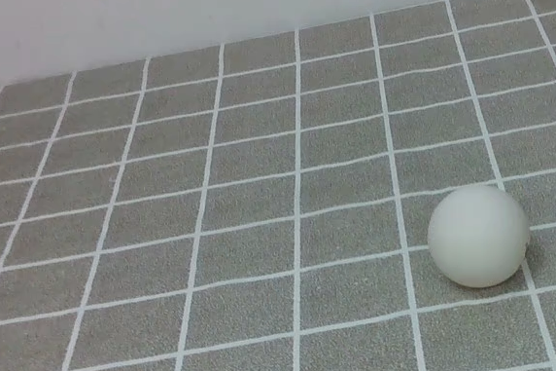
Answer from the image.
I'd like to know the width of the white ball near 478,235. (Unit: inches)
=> The physical width of the white ball near 478,235 comes out to 1.5 inches.
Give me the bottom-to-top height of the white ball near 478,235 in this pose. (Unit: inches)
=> The white ball near 478,235 rises 1.4 inches from the table.
